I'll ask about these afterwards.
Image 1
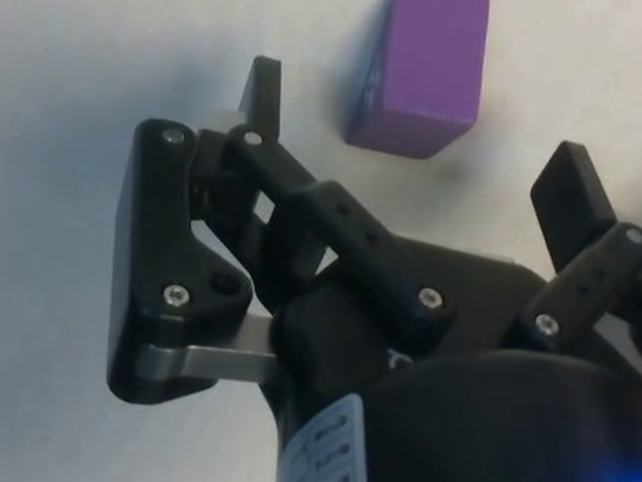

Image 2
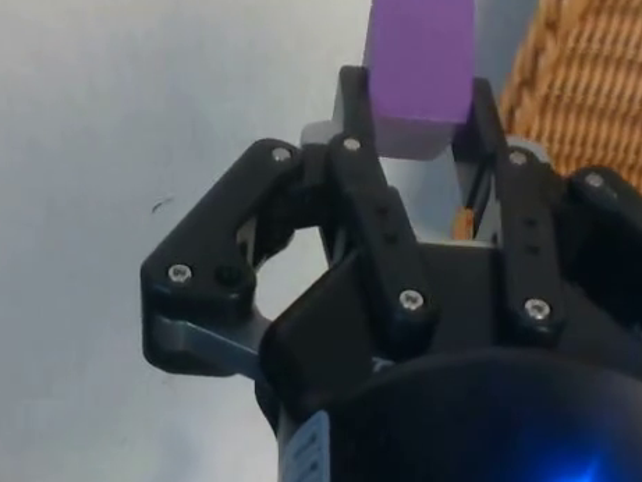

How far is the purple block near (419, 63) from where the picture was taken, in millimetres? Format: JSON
{"value_mm": 215}
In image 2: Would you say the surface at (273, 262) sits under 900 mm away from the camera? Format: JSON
{"value": true}
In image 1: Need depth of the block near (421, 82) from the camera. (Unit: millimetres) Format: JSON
{"value_mm": 246}
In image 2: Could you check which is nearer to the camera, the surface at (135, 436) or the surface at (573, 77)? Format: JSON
{"value": "surface at (573, 77)"}
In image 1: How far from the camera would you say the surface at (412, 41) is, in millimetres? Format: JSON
{"value_mm": 247}
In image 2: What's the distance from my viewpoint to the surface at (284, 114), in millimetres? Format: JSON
{"value_mm": 432}
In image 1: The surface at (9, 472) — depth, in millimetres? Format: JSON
{"value_mm": 375}
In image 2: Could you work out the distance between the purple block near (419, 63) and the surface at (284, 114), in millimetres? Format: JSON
{"value_mm": 223}
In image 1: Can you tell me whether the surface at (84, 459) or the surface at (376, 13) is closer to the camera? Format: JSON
{"value": "surface at (376, 13)"}
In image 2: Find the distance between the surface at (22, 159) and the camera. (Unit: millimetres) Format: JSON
{"value_mm": 446}
